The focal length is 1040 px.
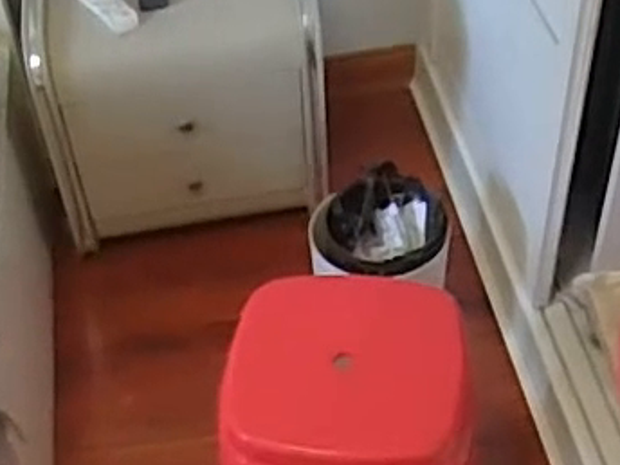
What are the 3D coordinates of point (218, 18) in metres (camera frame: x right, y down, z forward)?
(-0.144, -0.332, 1.651)

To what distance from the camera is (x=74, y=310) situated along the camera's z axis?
187.0 cm

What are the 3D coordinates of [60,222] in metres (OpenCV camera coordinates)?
(-0.441, -0.018, 1.818)

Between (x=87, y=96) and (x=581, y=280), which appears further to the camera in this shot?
(x=87, y=96)

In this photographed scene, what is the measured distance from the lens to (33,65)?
1642mm

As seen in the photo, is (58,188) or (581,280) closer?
(581,280)

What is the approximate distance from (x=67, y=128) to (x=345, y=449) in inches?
32.41

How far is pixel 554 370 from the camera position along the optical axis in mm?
1515

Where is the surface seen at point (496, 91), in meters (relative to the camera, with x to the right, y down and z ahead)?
(0.284, -0.216, 1.667)

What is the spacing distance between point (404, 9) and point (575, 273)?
0.742 m

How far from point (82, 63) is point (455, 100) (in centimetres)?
75.7

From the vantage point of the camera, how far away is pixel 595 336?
1512mm

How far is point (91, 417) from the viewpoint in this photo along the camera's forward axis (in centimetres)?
190.9

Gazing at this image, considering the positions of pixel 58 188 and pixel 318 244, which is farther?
pixel 58 188

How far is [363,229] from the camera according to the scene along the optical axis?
1549mm

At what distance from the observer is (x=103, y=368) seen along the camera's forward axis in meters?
1.909

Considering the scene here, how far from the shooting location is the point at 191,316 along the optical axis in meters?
1.910

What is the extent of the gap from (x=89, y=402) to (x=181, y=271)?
30.5cm

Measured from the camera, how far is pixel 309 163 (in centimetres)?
178.1

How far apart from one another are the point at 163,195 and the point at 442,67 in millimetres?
640

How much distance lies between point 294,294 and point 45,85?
673mm
